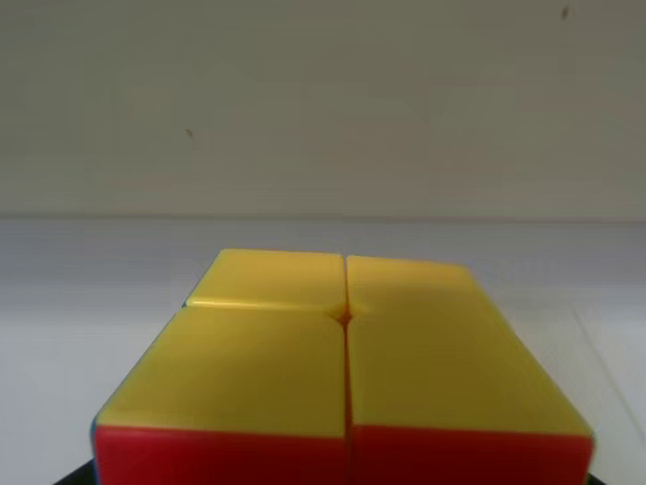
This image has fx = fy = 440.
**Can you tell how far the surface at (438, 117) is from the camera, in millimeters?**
199 mm from the camera.

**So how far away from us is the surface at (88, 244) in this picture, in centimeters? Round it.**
Roughly 21 cm from the viewpoint.

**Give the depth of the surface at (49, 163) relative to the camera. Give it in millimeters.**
Depth: 204 mm.

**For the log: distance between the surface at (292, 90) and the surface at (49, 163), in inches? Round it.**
About 5 in.

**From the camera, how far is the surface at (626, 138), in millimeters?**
The depth is 214 mm.

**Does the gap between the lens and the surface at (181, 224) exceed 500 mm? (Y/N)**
N

